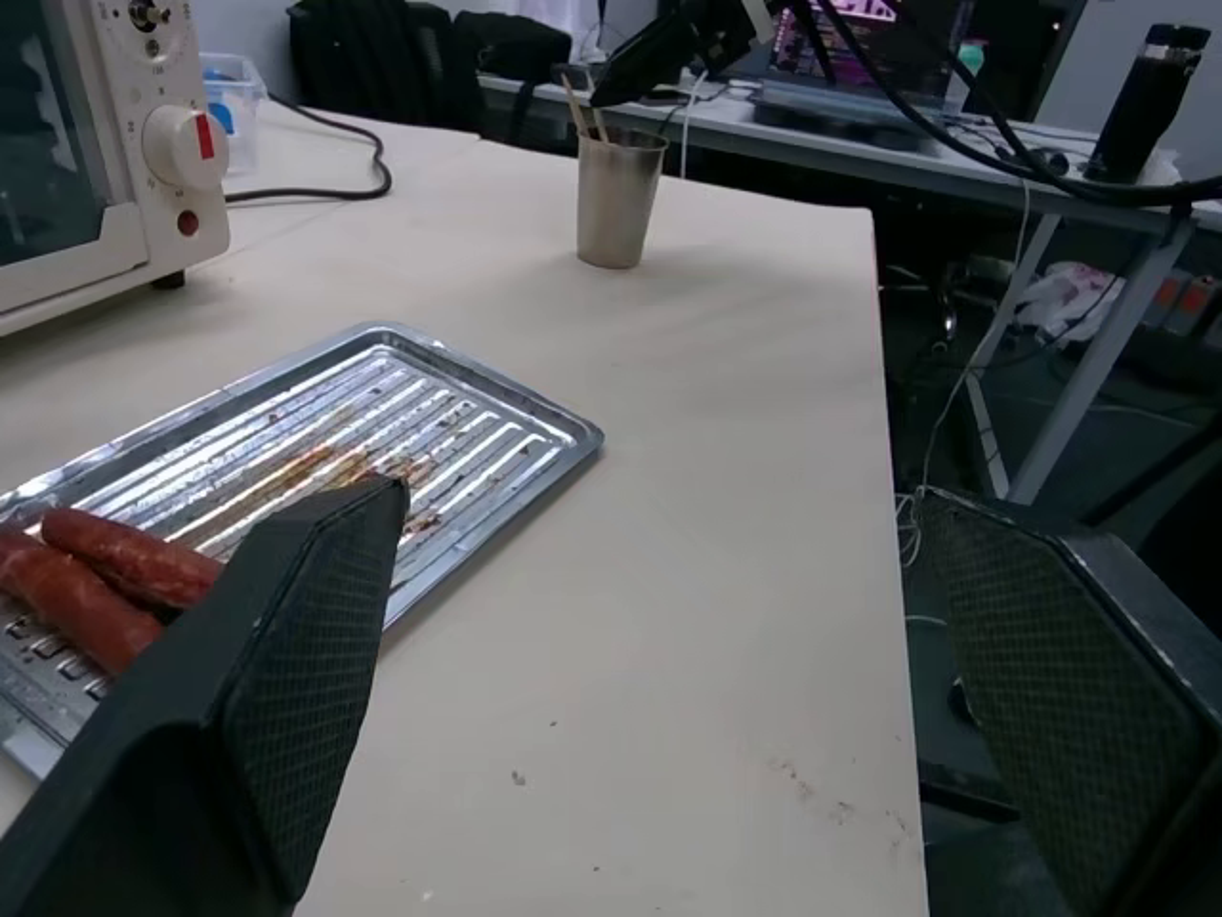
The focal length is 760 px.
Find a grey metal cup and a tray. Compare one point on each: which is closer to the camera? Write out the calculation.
Grey metal cup: pixel (617, 172), depth ≈ 49.5 cm
Tray: pixel (384, 400), depth ≈ 34.2 cm
Comparison: 34.2 < 49.5
Answer: tray
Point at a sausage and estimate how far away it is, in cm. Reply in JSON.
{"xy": [69, 597], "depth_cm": 21.4}
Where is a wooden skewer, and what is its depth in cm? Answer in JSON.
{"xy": [575, 109], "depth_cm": 48.6}
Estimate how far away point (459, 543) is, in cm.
26.9
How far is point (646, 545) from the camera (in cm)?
29.2
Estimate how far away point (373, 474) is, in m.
0.30
